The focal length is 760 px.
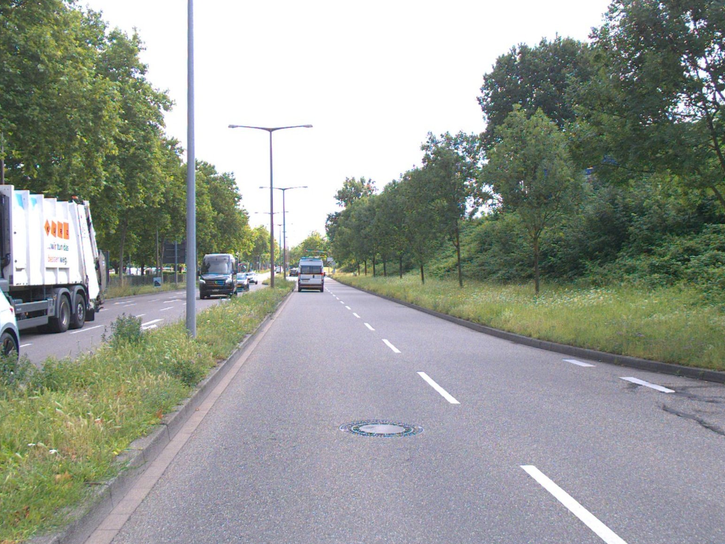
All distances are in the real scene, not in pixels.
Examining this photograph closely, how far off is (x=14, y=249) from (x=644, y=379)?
1308cm

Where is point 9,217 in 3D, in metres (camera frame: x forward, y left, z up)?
(16.96, 7.97, 1.17)

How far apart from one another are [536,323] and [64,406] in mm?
14166

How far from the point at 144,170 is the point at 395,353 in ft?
106

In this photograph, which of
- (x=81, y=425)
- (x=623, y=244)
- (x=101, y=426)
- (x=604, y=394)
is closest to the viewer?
(x=81, y=425)

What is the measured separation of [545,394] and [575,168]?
9.06m

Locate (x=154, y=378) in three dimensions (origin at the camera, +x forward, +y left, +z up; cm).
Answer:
(884, 244, -119)

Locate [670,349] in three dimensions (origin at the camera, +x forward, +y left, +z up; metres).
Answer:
(13.36, -5.42, -1.31)

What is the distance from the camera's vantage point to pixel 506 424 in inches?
315

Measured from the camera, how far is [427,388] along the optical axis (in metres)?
10.4

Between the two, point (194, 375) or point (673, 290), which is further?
point (673, 290)

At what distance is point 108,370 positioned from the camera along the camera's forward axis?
31.0 feet

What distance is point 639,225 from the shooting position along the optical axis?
3046 centimetres

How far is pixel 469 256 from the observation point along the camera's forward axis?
6396 centimetres

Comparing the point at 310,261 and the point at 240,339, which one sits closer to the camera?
the point at 240,339

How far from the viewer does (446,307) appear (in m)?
27.7

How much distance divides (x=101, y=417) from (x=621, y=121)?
41.9 feet

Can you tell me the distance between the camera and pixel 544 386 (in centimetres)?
1075

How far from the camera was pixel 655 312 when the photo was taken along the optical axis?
20021mm

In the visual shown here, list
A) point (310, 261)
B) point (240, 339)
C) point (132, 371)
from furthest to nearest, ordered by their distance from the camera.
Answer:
point (310, 261), point (240, 339), point (132, 371)

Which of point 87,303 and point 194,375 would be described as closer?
point 194,375

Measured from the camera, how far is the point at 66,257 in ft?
66.5

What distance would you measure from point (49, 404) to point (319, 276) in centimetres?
5304
